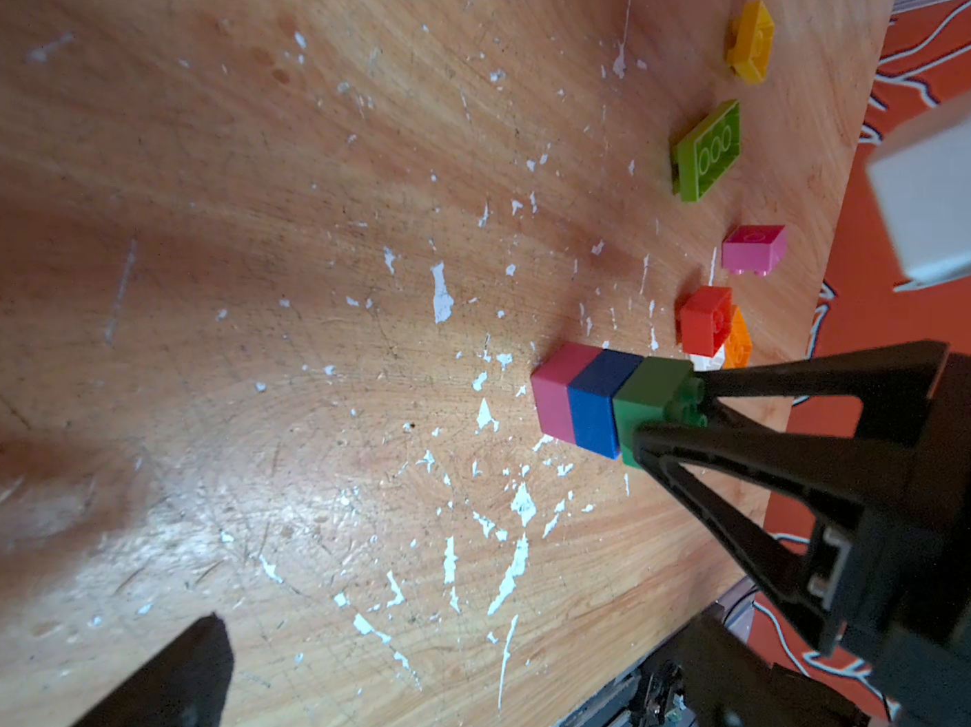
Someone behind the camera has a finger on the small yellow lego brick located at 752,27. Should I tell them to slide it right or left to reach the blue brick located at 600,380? left
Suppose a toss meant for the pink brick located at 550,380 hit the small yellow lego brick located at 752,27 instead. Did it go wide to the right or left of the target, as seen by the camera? right
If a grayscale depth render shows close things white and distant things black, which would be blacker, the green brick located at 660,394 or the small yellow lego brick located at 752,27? the small yellow lego brick
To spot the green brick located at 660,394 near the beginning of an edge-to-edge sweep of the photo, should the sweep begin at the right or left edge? right
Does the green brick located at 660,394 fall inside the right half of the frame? yes
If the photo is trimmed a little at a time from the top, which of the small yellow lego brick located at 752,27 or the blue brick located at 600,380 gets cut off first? the small yellow lego brick
